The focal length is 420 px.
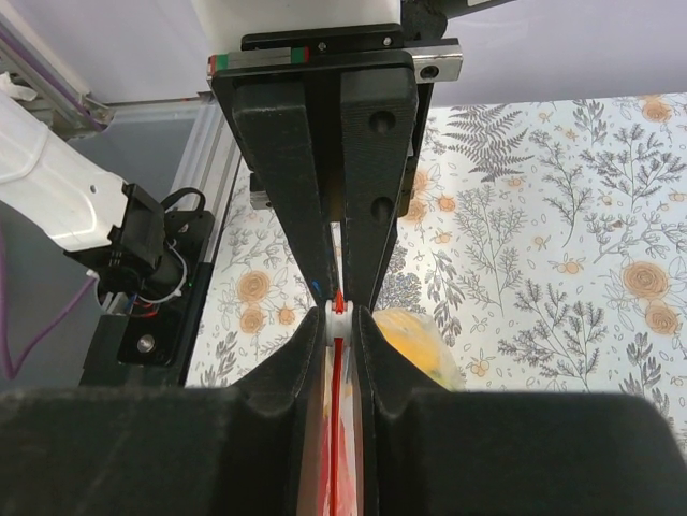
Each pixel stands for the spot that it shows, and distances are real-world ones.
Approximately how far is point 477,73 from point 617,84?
0.180 meters

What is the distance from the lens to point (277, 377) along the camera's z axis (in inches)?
3.32

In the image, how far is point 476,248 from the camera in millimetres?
455

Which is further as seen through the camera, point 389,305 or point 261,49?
point 389,305

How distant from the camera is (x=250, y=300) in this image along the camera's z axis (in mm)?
476

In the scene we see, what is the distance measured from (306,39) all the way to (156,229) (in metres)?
0.339

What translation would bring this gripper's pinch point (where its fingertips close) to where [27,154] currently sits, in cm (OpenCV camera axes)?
(-22.3, -9.6, 14.6)

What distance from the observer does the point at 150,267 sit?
404mm

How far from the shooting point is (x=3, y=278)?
552 millimetres

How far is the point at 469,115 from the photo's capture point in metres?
0.538

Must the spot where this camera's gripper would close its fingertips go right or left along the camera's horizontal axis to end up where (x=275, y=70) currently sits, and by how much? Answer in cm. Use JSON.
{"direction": "left", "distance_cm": 1.8}

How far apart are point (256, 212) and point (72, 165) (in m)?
0.225

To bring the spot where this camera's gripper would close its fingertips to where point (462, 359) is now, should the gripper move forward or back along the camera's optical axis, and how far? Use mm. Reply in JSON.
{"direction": "forward", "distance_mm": 256}

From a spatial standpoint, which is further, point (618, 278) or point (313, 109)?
point (618, 278)

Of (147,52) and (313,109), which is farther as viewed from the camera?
(147,52)

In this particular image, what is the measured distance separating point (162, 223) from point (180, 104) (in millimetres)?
316

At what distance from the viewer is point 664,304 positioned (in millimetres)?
394

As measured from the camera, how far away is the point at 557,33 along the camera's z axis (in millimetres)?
490

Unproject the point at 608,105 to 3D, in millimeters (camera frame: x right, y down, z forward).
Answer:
(321, -190, 507)

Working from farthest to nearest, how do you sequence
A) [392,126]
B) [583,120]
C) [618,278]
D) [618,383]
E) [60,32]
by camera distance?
1. [60,32]
2. [583,120]
3. [618,278]
4. [618,383]
5. [392,126]

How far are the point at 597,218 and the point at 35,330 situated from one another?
0.664 metres

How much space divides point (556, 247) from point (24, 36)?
738 millimetres

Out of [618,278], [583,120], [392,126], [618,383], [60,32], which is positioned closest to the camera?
[392,126]

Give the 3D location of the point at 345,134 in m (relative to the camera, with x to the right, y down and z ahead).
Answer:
(0.000, -0.037, 0.124)

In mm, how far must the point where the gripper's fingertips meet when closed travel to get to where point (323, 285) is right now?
15

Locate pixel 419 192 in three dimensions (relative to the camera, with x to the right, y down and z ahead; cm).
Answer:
(8.9, -8.2, 50.0)

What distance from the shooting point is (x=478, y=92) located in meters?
0.579
